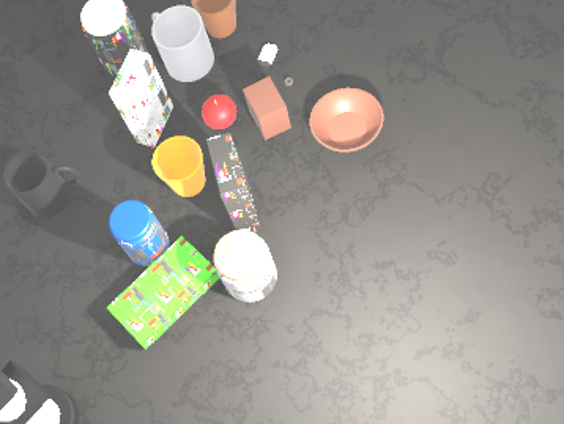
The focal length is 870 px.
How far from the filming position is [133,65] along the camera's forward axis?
4.631 ft

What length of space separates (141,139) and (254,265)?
1.207 feet

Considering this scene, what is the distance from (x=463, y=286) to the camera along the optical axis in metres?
1.383

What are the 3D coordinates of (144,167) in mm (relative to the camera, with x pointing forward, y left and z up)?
(1534, 245, 79)

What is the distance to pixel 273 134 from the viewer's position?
1521 millimetres

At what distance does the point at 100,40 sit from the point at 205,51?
18.9 centimetres

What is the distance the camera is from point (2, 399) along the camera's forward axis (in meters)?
1.005

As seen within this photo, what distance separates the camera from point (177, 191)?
4.839ft

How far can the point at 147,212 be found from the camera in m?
1.359

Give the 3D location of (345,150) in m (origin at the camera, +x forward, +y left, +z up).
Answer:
(1.458, -0.101, 0.100)

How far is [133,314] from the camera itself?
138.7 centimetres

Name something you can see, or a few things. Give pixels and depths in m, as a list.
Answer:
- mug (178, 33): 1.599 m
- block (267, 107): 1.462 m
- jar (139, 232): 1.347 m
- bowl (347, 120): 1.516 m

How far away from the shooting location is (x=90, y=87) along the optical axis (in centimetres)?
161.7
